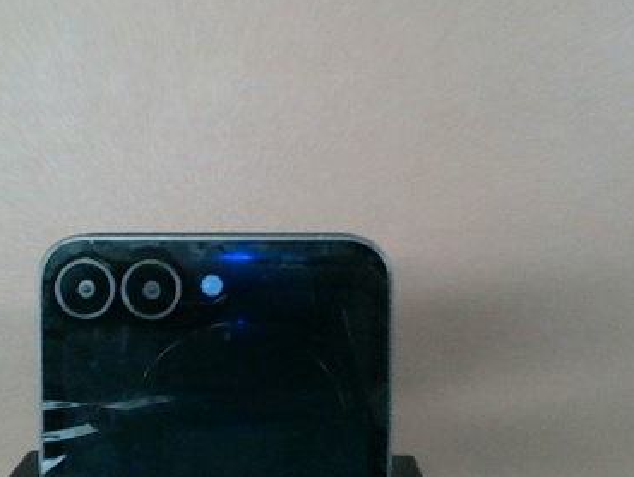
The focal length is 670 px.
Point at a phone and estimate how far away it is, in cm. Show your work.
Position in the image: (218, 395)
Edge pixels: (41, 434), (388, 434)
Size in pixels = 388 - 41 = 347 px
Real size ~ 7.2 cm
Distance = focal length * real size / size in pixels = 670 * 7.2 / 347 = 13.9 cm
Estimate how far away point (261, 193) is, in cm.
22.2
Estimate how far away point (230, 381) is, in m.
0.137
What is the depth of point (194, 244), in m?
0.138
